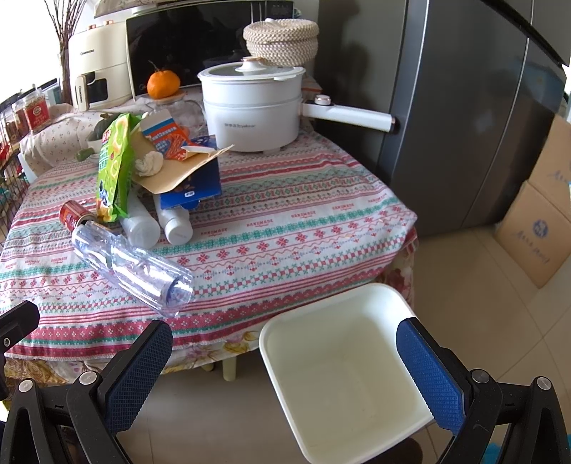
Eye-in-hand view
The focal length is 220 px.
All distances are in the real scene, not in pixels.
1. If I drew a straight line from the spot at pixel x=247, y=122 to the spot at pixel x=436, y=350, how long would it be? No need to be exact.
499 mm
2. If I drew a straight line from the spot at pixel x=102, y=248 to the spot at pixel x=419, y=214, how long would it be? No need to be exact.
781 mm
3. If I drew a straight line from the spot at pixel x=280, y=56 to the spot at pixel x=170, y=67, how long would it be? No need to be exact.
317 mm
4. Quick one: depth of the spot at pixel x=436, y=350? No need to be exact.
75 mm
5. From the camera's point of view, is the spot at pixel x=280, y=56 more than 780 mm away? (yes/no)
no
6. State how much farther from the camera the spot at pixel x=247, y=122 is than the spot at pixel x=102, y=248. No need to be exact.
204 mm
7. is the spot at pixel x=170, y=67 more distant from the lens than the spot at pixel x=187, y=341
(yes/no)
yes
